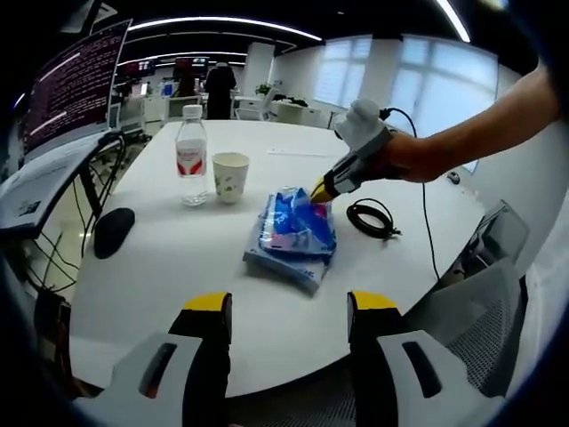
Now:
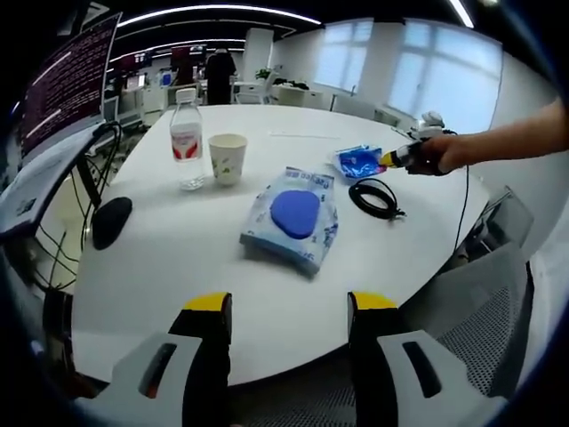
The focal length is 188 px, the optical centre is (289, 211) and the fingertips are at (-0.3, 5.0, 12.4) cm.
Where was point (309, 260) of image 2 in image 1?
[309, 278]
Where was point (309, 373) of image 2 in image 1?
[310, 384]
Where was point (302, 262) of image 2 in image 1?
[303, 280]
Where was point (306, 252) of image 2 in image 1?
[306, 270]
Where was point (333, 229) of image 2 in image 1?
[332, 248]
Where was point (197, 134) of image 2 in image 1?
[202, 151]
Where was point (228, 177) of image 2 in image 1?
[230, 195]
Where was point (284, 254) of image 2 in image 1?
[285, 272]
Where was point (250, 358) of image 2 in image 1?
[250, 369]
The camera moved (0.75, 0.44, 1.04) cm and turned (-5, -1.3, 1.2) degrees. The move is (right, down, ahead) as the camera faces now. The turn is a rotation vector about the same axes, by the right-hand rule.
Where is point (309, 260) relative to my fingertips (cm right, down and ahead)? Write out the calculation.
Same point in image 1: (309, 278)
Lens distortion: small
Without the rotation = (309, 278) rotated by (5, 1.3, -1.2) degrees = (314, 260)
Parallax in x = 314 - 309 = 5 px, too small to triangulate
Depth by eye ≈ 21.2 cm
Right of the camera = (x - centre x) · depth / focal length = (309 - 289) · 21.2 / 188 = 2.3 cm
Down from the camera = (y - centre y) · depth / focal length = (260 - 211) · 21.2 / 188 = 5.5 cm
From the fingertips = (right, down, depth) - fingertips = (2.3, 5.5, 21.2) - (-0.3, 5.0, 12.4) = (2.6, 0.5, 8.8) cm
Is that point where the fingertips would close? no
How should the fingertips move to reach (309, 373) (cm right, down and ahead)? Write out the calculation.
Same point in image 1: (310, 384)
Lens distortion: too large to triangulate
Depth by eye ≈ 13.2 cm
Right of the camera ≈ 2.0 cm
Down from the camera ≈ 15.7 cm
From the fingertips = (right, down, depth) - fingertips = (2.0, 15.7, 13.2) - (-0.3, 5.0, 12.4) = (2.3, 10.7, 0.8) cm
Is that point where the fingertips would close? no
